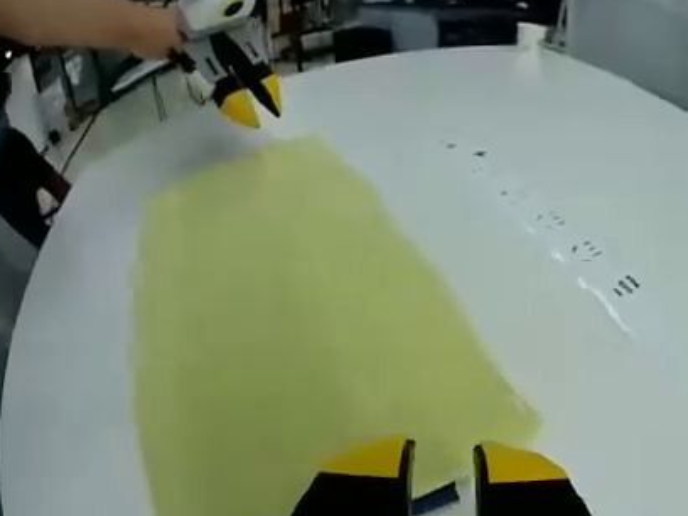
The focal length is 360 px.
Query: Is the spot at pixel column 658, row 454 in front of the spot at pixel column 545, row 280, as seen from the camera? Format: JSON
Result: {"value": true}
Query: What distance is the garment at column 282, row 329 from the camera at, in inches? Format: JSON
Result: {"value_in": 8.6}
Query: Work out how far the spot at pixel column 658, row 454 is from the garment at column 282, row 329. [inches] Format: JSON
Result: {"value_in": 9.2}
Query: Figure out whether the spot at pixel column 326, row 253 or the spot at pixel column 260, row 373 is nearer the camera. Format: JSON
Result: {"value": "spot at pixel column 260, row 373"}
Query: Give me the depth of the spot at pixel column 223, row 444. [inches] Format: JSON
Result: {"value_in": 6.7}
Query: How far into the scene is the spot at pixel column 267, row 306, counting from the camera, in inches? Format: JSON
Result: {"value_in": 9.3}
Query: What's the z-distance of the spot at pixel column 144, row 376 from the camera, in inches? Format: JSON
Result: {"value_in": 8.5}
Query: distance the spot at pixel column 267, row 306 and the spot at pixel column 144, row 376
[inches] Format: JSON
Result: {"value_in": 4.2}
